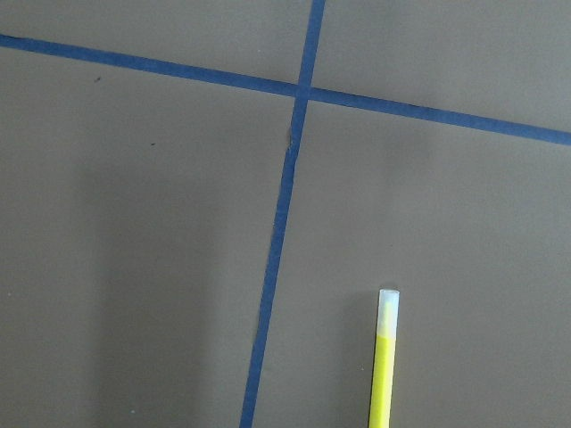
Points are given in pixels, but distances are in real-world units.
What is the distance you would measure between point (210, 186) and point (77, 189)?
0.105m

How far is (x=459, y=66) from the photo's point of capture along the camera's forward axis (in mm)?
325

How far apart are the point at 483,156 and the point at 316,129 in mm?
135

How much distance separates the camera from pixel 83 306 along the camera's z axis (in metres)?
0.332

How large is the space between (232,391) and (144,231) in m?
0.149

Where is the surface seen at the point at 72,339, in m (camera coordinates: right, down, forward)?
(-0.173, 0.103, 0.333)

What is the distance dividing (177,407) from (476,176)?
307mm

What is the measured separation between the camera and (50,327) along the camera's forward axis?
33.3 centimetres

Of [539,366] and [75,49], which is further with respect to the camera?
[539,366]

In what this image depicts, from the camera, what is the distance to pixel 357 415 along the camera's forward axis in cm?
34.1

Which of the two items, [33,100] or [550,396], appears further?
[550,396]

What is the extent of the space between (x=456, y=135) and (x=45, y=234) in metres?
0.336

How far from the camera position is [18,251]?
32.9 cm

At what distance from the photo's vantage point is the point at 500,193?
332 mm

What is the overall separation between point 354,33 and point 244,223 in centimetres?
17.3

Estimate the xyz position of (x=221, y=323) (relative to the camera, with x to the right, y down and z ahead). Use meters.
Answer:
(-0.053, 0.090, 0.335)

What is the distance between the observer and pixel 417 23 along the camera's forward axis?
1.058 ft

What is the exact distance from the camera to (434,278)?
33.5 cm

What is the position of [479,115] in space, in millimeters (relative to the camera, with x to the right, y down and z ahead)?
(154, -77, 328)

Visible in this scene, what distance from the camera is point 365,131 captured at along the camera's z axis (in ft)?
1.074
